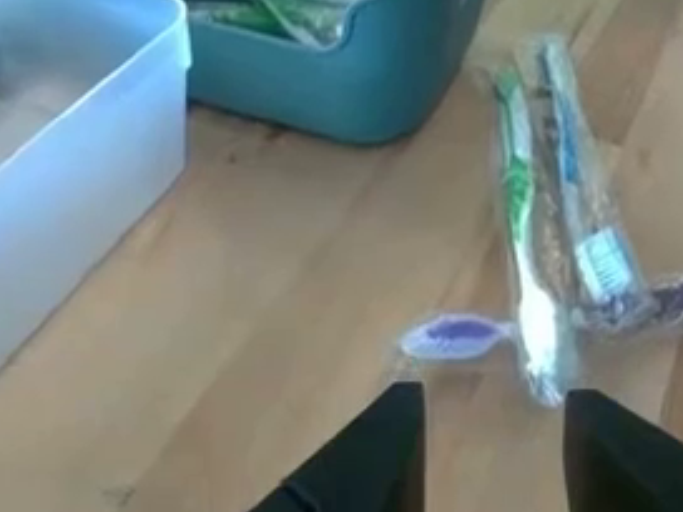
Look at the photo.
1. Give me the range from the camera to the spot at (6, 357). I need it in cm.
26.8cm
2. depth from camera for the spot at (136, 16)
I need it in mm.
312mm
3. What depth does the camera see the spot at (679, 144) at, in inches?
13.8in
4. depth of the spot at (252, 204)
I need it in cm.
32.4cm
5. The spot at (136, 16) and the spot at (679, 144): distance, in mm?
231mm
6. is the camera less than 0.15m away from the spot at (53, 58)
no
